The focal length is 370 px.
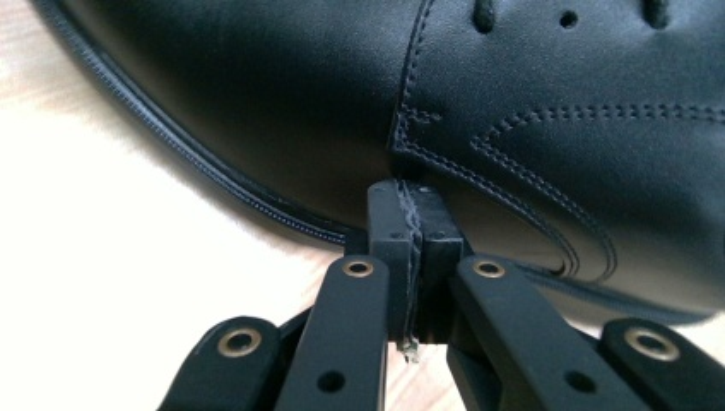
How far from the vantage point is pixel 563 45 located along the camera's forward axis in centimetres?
8.7

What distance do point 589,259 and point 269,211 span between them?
10.0 centimetres

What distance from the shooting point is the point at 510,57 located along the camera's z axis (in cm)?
8.8

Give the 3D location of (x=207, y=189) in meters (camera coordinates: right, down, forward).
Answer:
(-0.050, -0.005, 0.118)

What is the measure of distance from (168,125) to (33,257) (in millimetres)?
54

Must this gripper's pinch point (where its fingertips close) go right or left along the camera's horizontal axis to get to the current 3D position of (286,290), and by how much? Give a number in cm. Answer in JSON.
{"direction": "left", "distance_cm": 3.6}

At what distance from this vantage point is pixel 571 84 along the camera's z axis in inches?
3.49

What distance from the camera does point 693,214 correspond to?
96mm

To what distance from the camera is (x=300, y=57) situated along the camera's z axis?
9.1cm

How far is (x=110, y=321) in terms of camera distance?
10.8 centimetres

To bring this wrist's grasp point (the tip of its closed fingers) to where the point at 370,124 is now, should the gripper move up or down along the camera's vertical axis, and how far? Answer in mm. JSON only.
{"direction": "up", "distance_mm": 23}

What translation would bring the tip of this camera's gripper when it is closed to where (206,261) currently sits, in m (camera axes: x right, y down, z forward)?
(-0.061, 0.016, 0.010)

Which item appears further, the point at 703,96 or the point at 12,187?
the point at 12,187

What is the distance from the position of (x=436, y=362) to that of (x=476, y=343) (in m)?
0.072

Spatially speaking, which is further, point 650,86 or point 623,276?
point 623,276

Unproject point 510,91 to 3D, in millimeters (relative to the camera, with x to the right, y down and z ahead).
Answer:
(36, -28, 90)

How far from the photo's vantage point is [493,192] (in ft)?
0.327

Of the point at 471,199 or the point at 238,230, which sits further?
the point at 238,230

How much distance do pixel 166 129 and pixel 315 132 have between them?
4.4cm

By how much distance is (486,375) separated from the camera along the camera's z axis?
0.235 feet

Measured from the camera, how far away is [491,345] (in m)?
0.060

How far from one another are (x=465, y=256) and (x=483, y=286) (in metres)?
0.014

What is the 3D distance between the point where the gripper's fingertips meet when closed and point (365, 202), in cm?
1.0

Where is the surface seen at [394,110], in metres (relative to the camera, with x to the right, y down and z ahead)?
(0.008, -0.024, 0.093)

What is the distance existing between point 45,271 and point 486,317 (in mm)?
121
